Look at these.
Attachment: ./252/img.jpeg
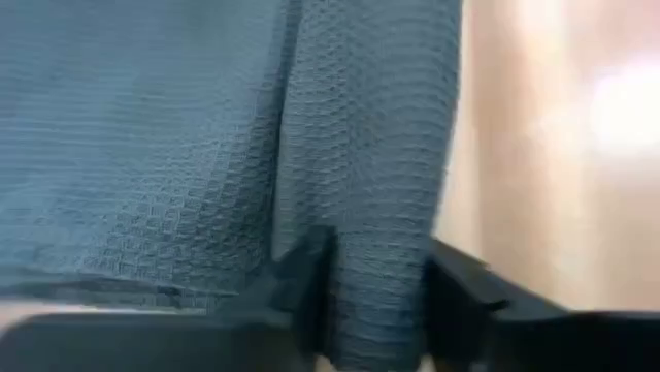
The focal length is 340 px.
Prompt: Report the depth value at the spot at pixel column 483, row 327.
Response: 6.2 cm.

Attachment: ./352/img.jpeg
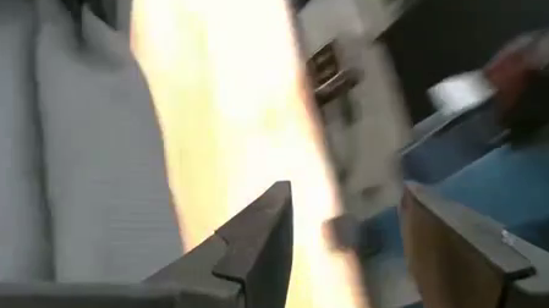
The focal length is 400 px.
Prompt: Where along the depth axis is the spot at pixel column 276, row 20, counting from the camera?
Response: 46.8 cm.

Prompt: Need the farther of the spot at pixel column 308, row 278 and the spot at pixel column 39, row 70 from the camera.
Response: The spot at pixel column 308, row 278.

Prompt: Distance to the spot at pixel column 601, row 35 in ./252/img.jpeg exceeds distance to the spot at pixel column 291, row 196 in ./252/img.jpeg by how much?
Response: 6.1 cm.

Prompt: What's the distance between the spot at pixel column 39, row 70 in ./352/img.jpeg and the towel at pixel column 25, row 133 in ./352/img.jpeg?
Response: 4.6 cm.

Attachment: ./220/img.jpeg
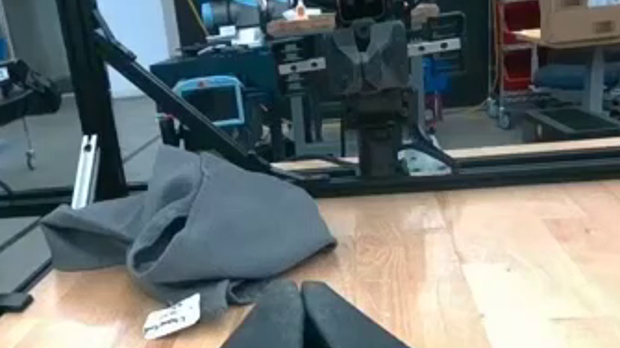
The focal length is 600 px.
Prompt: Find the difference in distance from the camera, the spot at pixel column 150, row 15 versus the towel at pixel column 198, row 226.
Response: 411.2 cm.

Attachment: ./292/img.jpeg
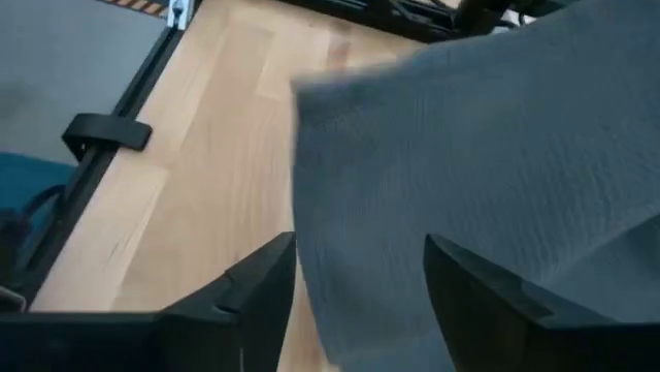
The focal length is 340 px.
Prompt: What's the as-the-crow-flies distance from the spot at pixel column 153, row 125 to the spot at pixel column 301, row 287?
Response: 18.6 cm.

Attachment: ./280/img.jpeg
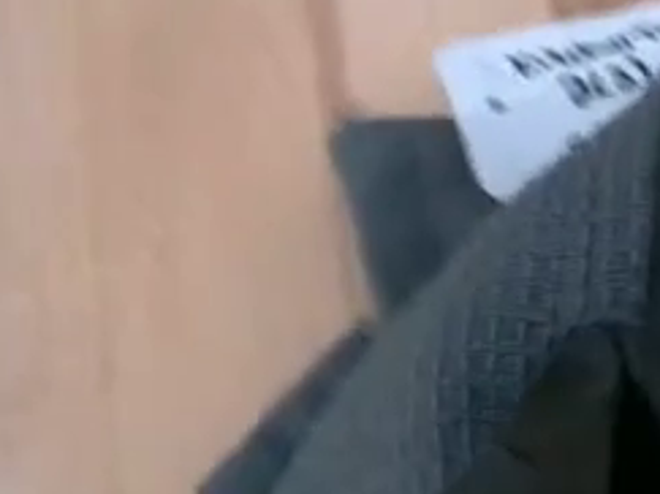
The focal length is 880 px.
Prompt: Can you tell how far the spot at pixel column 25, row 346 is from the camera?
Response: 19.4 cm.

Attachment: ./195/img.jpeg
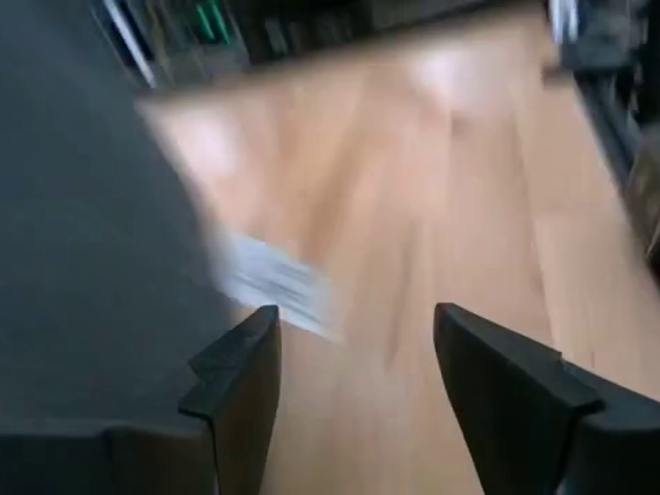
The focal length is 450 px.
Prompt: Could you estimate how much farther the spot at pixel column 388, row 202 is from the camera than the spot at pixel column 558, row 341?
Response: 11.0 cm.

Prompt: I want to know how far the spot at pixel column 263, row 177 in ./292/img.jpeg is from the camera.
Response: 28.3 cm.

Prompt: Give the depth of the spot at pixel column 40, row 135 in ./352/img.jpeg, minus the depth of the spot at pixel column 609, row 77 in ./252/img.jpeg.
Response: 7.0 cm.

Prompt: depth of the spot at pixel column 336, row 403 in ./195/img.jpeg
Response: 19.3 cm.

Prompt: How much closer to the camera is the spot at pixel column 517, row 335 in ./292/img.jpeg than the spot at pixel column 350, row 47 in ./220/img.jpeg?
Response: 50.9 cm.

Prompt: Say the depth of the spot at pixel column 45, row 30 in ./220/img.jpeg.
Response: 472.4 cm.

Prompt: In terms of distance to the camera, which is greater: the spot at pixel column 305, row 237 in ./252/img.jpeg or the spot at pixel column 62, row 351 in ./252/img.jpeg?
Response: The spot at pixel column 305, row 237 in ./252/img.jpeg.

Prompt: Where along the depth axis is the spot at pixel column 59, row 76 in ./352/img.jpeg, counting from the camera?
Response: 25.8 cm.

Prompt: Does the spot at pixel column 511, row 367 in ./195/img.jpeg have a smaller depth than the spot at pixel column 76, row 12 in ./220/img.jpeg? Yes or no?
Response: Yes.

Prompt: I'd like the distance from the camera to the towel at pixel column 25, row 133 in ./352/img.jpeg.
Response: 22.9 cm.

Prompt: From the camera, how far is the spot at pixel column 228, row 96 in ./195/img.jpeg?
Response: 57.8 cm.

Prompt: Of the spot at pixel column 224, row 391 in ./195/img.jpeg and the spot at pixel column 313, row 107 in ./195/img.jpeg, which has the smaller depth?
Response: The spot at pixel column 224, row 391 in ./195/img.jpeg.

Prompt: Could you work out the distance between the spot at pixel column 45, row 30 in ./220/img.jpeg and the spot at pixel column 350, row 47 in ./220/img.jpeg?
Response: 481.3 cm.

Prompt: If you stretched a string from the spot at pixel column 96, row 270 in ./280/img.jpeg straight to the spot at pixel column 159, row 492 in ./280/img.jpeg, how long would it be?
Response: 4.6 cm.

